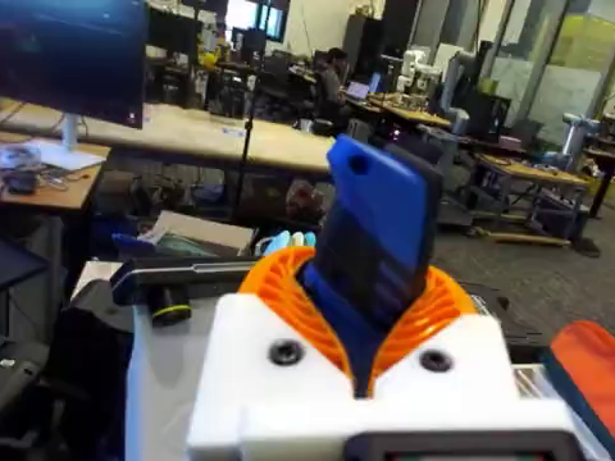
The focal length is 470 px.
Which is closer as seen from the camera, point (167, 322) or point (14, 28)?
point (167, 322)

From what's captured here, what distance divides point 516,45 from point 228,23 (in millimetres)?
3669

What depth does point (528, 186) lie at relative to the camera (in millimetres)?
4584

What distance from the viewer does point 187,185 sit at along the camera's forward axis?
9.622ft

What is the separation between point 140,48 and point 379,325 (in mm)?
1423

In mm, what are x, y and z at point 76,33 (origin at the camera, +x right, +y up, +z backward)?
(-642, 551, -1366)

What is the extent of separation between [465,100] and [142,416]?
4.791 metres

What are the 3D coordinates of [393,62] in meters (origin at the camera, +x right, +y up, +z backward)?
(1.073, 2.095, -5.706)

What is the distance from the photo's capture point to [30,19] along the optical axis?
1363 mm

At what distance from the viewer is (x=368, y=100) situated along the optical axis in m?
5.323

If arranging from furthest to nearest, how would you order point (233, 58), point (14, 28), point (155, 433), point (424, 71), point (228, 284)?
1. point (424, 71)
2. point (233, 58)
3. point (14, 28)
4. point (228, 284)
5. point (155, 433)

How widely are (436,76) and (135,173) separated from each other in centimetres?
389.3

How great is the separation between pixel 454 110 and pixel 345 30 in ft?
7.012

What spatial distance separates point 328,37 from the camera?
5693mm

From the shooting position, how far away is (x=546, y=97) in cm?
583.4

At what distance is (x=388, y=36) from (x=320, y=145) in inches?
148.63

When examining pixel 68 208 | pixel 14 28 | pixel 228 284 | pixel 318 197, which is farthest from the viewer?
pixel 318 197

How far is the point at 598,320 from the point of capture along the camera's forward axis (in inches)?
111.98

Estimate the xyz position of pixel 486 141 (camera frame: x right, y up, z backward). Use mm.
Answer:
(1748, 874, -4431)

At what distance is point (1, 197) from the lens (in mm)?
1164

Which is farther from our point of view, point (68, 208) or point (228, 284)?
point (68, 208)

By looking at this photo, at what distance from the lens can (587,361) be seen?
0.622m

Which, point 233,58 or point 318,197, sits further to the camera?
point 233,58
